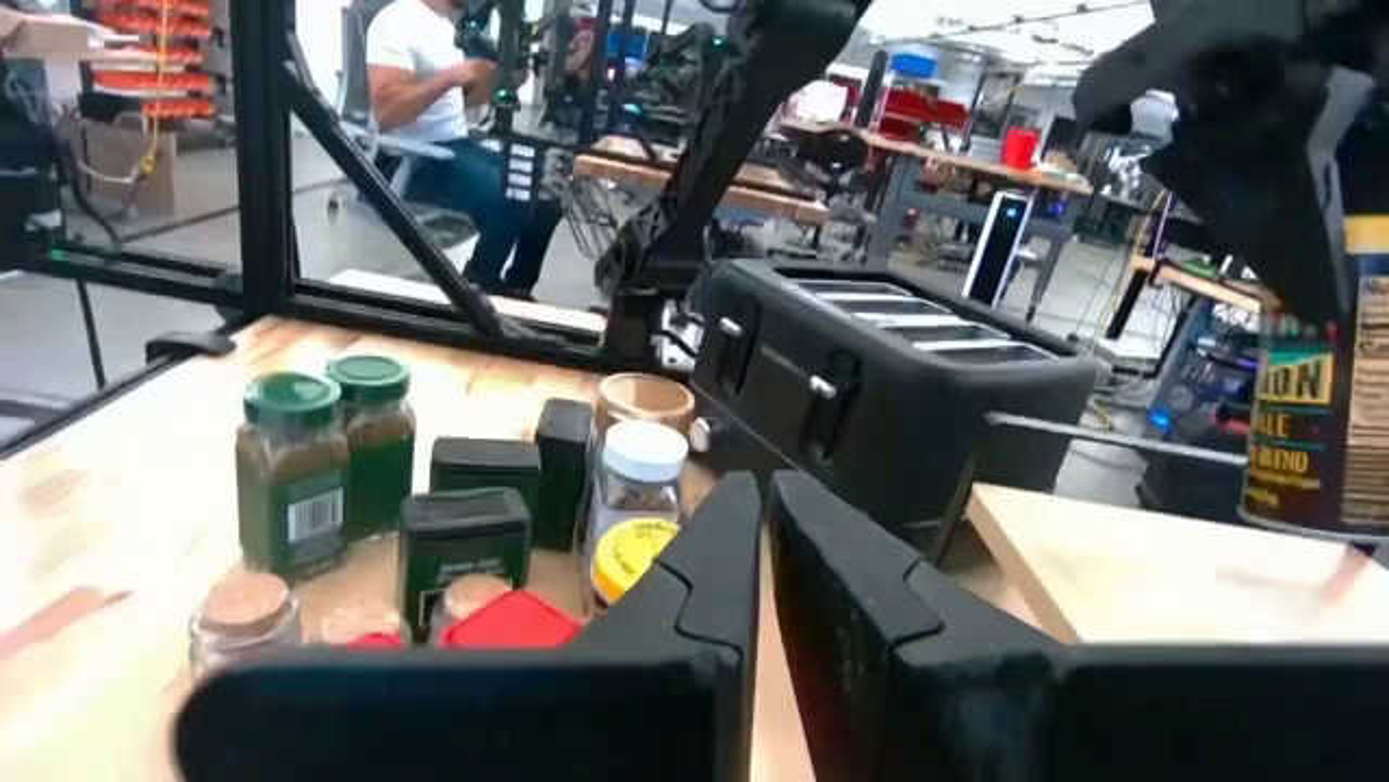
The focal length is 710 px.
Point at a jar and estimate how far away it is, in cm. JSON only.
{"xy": [374, 379], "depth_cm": 38.5}
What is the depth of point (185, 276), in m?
0.704
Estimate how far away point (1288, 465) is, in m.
0.253
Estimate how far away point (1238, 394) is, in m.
2.723
